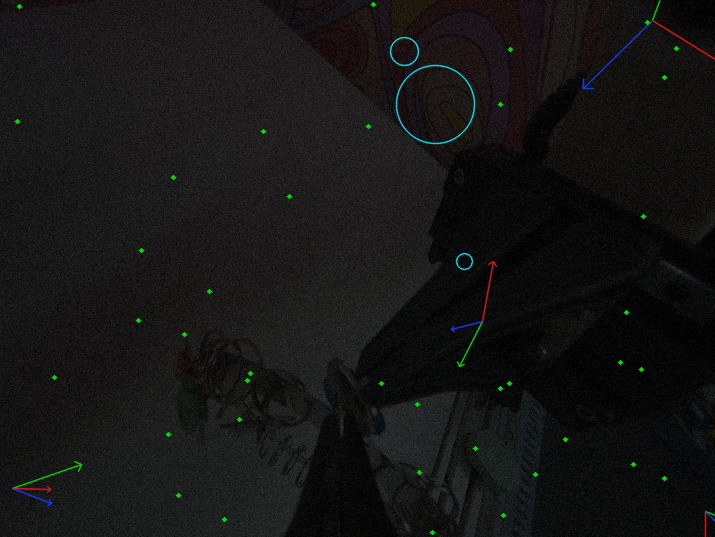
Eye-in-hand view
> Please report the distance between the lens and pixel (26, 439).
The camera is 202 millimetres from pixel (26, 439).
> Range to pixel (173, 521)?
About 221 millimetres.
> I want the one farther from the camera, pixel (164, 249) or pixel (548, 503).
Looks like pixel (548, 503).
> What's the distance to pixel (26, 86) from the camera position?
Estimated at 305 millimetres.
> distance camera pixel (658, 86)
83 millimetres from the camera.
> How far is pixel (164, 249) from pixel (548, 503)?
516 millimetres
